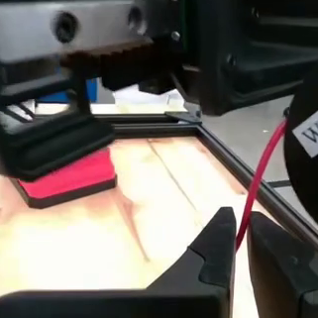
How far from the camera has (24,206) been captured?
39.7cm

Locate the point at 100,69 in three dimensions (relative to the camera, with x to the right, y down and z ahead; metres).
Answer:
(-0.015, -0.024, 0.091)

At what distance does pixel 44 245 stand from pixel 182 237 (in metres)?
0.142

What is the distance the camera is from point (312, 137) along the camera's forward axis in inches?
3.11

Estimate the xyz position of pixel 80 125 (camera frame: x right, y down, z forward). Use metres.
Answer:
(-0.019, -0.008, 0.085)

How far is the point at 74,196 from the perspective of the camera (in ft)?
1.357

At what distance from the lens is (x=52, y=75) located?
7.5cm

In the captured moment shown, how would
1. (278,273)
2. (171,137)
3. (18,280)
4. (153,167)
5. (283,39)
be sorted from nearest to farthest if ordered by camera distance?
(278,273) < (283,39) < (18,280) < (153,167) < (171,137)

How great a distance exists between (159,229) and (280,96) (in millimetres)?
296

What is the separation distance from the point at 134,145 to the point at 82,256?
0.272 m

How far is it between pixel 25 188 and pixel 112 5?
36.0cm

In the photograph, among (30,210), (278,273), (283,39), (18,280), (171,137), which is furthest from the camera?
(171,137)

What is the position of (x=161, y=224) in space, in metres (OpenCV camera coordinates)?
(0.005, 0.078, 0.382)

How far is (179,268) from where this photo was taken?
0.065 metres

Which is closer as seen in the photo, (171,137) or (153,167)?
(153,167)

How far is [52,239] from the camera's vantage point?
351mm

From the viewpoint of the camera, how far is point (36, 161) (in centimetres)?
7.2

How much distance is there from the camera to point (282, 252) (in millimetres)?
70

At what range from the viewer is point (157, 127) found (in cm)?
60.4

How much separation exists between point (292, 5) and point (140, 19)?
44 mm

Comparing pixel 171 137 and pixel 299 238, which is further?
pixel 171 137

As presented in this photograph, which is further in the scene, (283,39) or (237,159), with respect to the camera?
(237,159)
